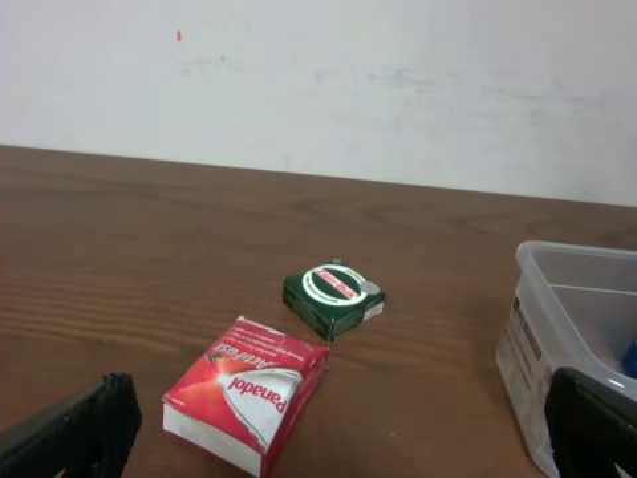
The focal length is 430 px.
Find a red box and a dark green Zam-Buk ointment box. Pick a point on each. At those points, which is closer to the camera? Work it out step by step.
Red box: at (236, 400), depth: about 24.6 cm
Dark green Zam-Buk ointment box: at (333, 298), depth: about 34.8 cm
Comparison: 24.6 < 34.8
Closer: red box
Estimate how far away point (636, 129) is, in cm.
57.4
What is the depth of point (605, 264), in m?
0.309
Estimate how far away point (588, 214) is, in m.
0.599
